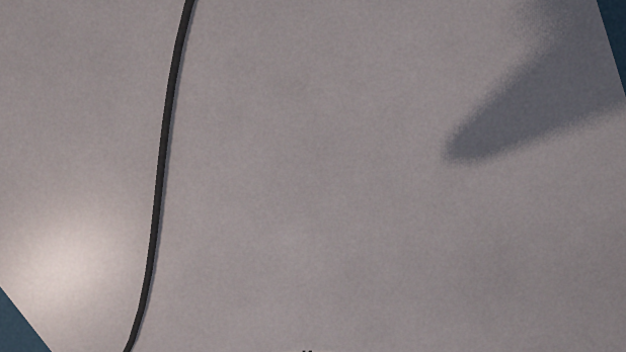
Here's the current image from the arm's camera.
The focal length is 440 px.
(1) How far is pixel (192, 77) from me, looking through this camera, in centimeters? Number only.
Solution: 17
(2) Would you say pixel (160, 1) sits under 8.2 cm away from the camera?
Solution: Nope.
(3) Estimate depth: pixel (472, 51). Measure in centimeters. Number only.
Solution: 17
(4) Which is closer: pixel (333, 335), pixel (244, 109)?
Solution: pixel (244, 109)
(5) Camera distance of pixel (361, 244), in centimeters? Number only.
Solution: 19
